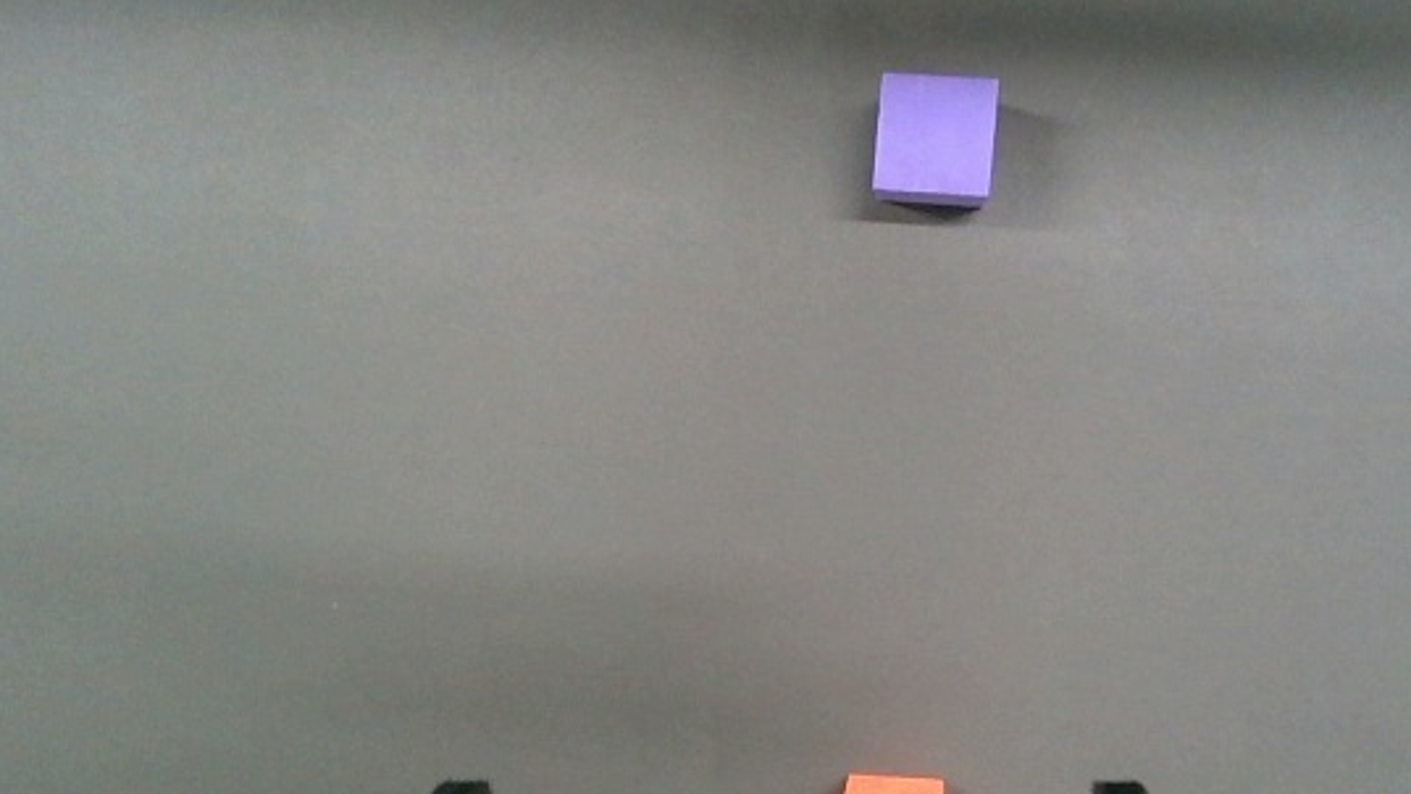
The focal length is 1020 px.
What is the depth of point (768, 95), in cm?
58.9
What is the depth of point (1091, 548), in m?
0.609
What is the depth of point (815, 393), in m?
0.611
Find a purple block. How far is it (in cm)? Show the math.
Pixel: (934, 145)
Opposite edges: (930, 202), (941, 77)
Span in the image = √((941 − 930)² + (202 − 77)²) = 125 px
Actual span ≈ 6.4 cm
Depth = focal length × actual span / span in the image = 1020 × 6.4 / 125 = 52.2 cm
